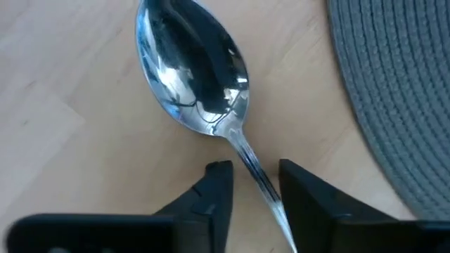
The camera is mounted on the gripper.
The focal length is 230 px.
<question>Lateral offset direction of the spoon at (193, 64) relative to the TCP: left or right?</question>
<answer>left</answer>
